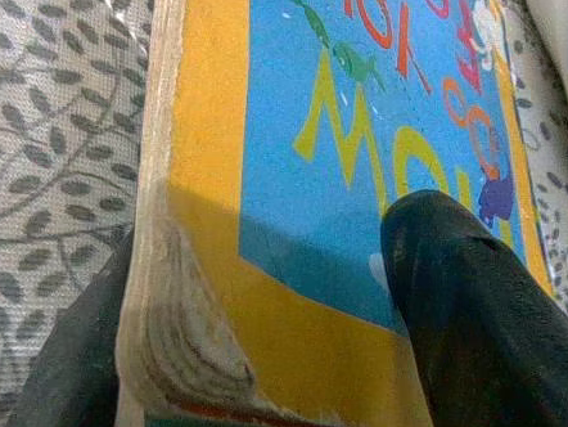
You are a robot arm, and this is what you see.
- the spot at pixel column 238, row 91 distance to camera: 0.083 m
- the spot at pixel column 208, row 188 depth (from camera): 0.072 m
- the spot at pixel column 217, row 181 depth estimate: 0.074 m
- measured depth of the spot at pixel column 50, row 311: 0.082 m
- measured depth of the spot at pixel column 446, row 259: 0.079 m
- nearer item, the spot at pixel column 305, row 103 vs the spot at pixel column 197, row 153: the spot at pixel column 197, row 153
